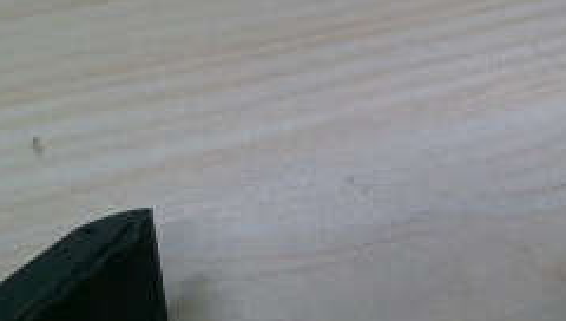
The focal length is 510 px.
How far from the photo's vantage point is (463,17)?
13.0cm

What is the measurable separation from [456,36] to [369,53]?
0.074ft

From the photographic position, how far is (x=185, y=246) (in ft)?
0.353

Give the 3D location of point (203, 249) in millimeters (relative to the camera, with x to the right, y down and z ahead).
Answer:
(-16, 18, 106)

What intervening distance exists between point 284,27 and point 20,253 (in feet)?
0.261

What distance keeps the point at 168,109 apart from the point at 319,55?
0.126 feet

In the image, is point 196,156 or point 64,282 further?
point 196,156

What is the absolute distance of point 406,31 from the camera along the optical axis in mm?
130

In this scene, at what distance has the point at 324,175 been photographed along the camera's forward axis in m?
0.112

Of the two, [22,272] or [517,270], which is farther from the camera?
[517,270]

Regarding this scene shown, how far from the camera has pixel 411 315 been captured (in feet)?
0.306

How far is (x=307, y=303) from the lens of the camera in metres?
0.097

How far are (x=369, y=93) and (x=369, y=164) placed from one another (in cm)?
1.9

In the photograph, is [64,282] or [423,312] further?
[423,312]

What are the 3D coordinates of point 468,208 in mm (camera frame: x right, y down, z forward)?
(39, 10, 103)

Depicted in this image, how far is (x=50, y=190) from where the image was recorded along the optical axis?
0.393 ft

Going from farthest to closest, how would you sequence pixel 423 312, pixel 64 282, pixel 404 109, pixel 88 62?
pixel 88 62 → pixel 404 109 → pixel 423 312 → pixel 64 282

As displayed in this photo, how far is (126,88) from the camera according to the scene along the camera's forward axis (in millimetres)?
132

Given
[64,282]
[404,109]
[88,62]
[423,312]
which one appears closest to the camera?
[64,282]

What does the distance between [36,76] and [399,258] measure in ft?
0.326

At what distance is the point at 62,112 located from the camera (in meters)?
0.131

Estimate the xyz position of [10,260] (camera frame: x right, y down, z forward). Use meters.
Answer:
(-0.055, 0.021, 0.112)
